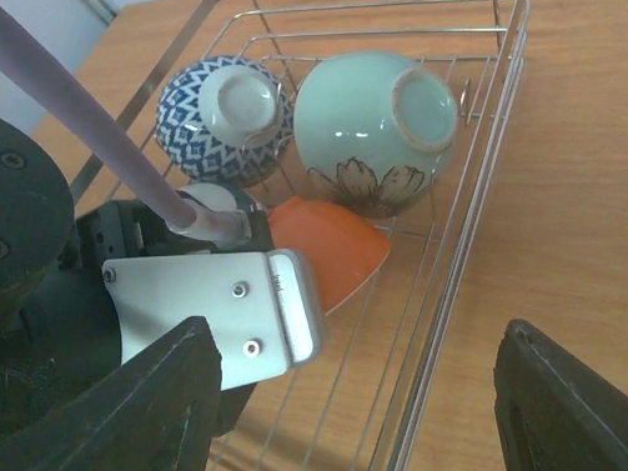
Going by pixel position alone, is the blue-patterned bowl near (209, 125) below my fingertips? No.
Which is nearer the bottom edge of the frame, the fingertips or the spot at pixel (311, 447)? The spot at pixel (311, 447).
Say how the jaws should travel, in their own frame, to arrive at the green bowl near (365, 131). 0.004 meters right, then 0.035 meters down, then 0.203 meters forward.
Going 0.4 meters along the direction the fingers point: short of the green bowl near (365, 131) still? No.
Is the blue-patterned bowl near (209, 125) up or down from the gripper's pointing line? Down.
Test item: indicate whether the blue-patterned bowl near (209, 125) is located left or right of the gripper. Left.
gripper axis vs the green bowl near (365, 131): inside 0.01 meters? No.
